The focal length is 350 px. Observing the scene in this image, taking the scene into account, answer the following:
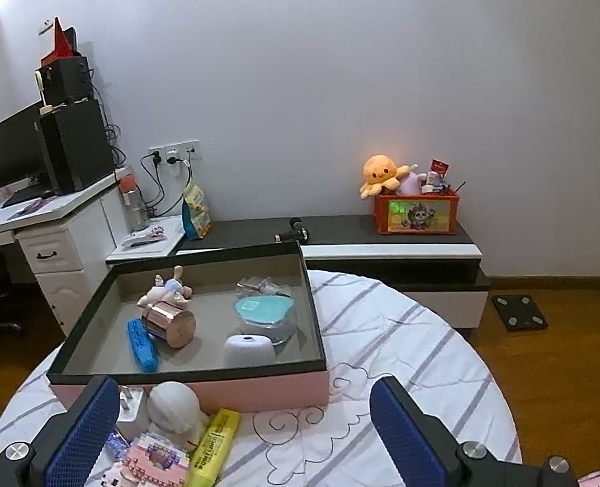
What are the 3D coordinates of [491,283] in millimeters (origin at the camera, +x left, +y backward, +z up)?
(-998, -1577, -168)

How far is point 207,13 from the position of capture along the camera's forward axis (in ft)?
3.804

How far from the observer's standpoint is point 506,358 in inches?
46.37

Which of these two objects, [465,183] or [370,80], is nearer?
[370,80]

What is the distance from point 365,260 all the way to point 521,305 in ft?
3.115

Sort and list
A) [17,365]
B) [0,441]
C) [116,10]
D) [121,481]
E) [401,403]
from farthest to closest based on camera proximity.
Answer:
[17,365] > [116,10] > [0,441] > [121,481] > [401,403]

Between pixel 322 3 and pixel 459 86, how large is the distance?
0.633m

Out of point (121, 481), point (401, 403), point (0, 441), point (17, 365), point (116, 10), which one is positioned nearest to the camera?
point (401, 403)

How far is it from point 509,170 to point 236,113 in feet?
4.034

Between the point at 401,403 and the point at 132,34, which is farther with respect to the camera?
the point at 132,34

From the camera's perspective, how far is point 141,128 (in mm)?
1382

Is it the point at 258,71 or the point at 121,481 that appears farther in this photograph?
the point at 258,71

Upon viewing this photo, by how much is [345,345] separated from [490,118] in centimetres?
137.4

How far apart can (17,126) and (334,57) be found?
1497 millimetres

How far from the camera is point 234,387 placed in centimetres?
27.3

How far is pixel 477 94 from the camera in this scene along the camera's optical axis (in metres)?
1.232

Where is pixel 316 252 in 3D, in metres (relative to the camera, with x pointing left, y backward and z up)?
(-0.057, -1.208, -0.031)

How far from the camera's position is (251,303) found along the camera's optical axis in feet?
1.255

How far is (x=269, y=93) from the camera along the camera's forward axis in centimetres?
130.8

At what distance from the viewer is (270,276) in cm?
48.2

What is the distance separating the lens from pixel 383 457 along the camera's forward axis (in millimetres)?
237

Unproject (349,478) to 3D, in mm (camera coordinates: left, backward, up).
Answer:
(-46, -222, -179)

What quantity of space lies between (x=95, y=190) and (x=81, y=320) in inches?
41.94
